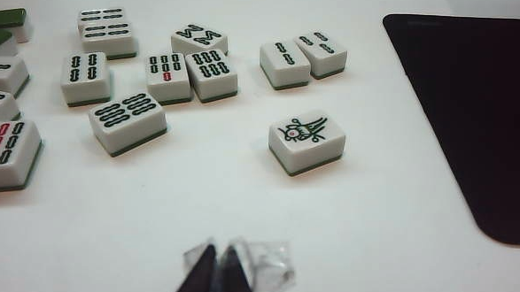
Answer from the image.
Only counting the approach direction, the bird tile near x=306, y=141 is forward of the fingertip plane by 15.2 centimeters.
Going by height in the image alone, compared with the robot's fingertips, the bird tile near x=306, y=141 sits higher.
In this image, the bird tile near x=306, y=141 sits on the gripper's right.
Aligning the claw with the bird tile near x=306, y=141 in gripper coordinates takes 3.9 centimeters right and 7.1 centimeters down.
